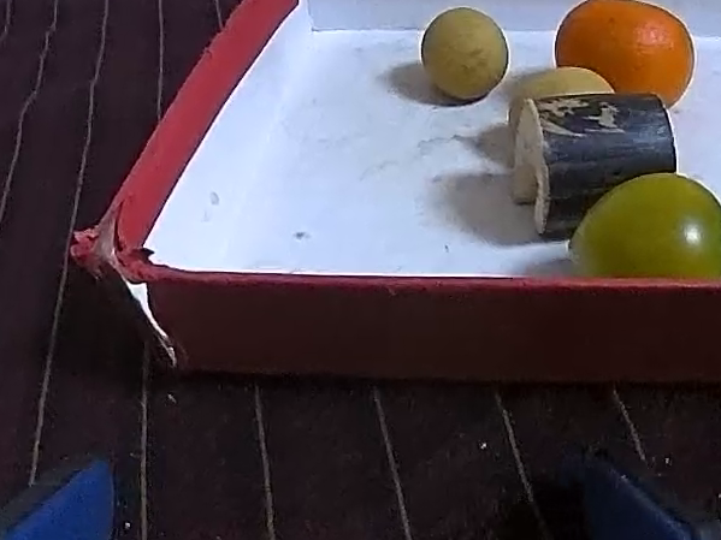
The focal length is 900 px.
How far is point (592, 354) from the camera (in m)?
0.174
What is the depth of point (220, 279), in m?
0.169
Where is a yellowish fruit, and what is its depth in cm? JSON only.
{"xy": [462, 48], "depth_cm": 27.4}
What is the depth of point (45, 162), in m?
0.283
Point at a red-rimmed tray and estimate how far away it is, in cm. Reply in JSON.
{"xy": [301, 217], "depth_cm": 24.0}
